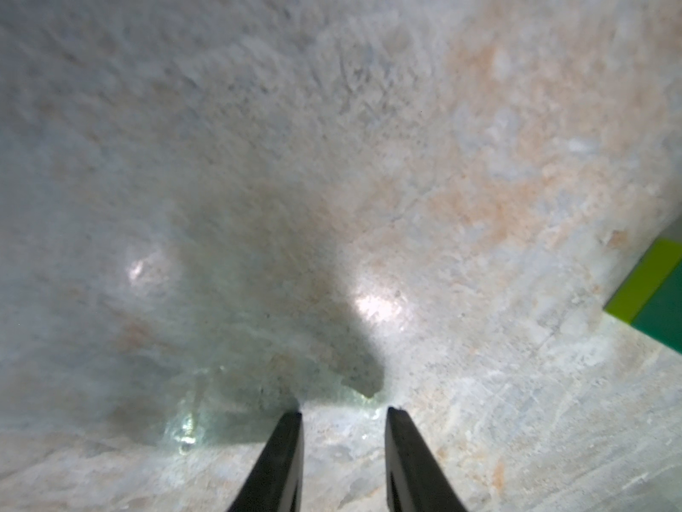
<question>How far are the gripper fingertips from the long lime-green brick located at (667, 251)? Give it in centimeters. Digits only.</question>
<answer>13.0</answer>
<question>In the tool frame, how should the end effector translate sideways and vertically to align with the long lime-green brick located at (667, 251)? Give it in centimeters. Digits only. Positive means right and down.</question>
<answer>11.8, -4.4</answer>
